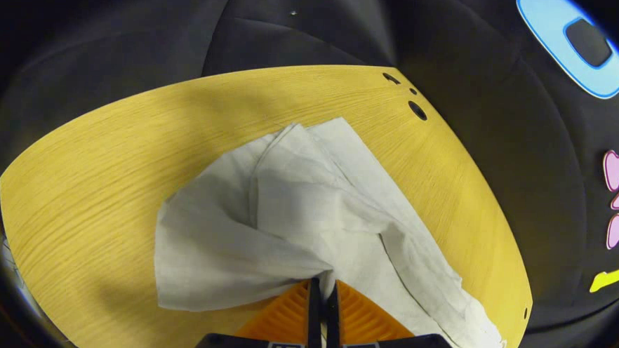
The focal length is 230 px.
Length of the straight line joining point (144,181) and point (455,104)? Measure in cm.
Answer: Around 59.4 cm.
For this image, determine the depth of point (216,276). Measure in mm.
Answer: Around 109 mm.
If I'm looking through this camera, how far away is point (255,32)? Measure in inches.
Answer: Around 16.4 in.
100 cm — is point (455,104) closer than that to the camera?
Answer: Yes.
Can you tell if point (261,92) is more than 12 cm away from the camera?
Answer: Yes.
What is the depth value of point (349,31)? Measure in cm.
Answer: Around 44.7 cm.
